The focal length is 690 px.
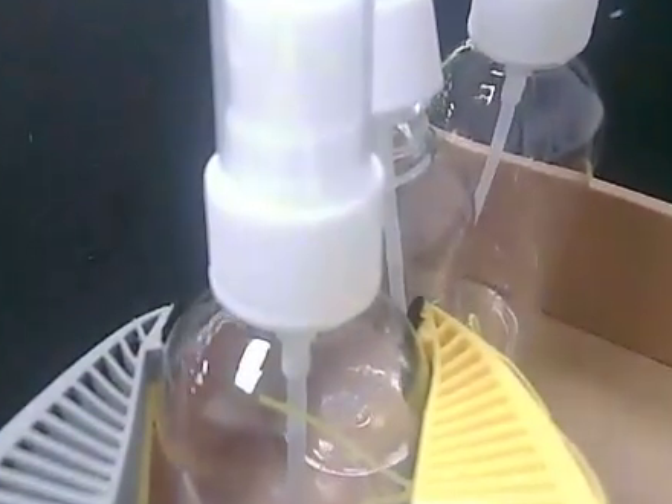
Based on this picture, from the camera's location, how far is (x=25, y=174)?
0.283 meters

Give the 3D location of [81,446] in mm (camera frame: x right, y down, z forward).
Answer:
(-33, 25, 90)

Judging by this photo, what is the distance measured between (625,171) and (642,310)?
0.316 feet

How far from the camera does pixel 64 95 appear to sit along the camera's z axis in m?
0.322

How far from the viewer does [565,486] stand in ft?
0.295

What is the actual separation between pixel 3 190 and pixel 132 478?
0.730 feet

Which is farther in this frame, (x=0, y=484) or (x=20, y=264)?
(x=20, y=264)

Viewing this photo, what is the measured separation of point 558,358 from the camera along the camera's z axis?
0.221 m

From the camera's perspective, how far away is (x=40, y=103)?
0.318m

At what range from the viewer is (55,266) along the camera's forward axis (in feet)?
0.814

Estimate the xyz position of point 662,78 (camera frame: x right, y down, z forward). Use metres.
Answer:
(0.149, -0.080, 0.331)

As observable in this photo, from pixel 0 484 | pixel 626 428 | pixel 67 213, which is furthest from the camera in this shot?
pixel 67 213

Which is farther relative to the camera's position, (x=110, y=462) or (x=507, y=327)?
(x=507, y=327)

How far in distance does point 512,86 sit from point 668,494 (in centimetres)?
11.9

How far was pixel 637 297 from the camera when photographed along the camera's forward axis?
0.206 metres

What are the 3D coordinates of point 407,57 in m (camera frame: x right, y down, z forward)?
(0.011, -0.031, 0.110)

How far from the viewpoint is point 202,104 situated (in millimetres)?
316

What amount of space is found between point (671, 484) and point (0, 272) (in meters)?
0.223

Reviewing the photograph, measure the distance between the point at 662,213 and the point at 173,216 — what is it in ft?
0.548

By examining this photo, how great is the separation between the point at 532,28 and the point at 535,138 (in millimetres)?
32

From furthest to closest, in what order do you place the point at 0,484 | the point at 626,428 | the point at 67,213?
1. the point at 67,213
2. the point at 626,428
3. the point at 0,484

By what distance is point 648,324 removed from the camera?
0.211 metres

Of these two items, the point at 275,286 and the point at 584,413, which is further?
the point at 584,413
